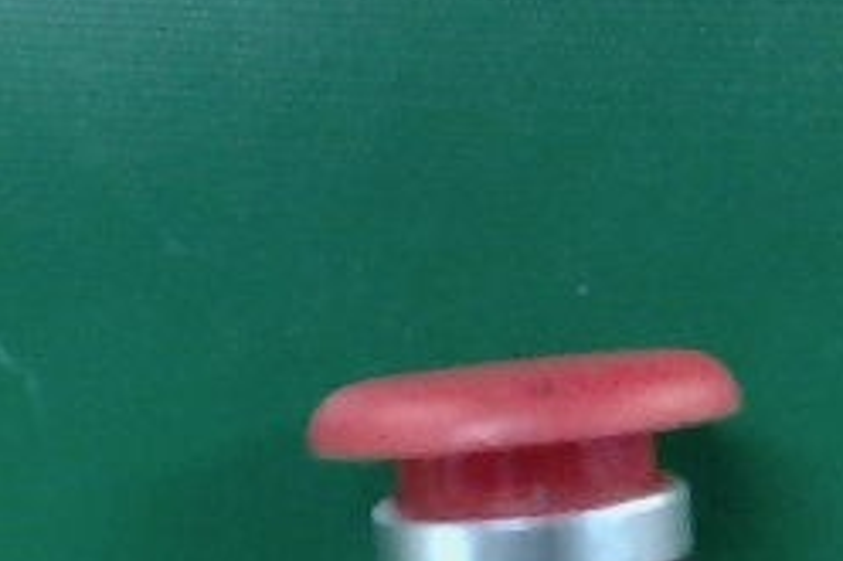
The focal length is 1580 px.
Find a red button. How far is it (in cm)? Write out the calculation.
Position in the image: (535, 433)
Edges: (325, 455), (711, 420)
Span in pixels = sqrt((711 - 325)**2 + (455 - 420)**2) = 388 px
Real span ~ 3.6 cm
Depth = focal length * real span / span in pixels = 1580 * 3.6 / 388 = 14.7 cm
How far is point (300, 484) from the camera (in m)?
0.162
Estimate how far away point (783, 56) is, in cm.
15.8
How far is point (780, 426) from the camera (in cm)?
16.0
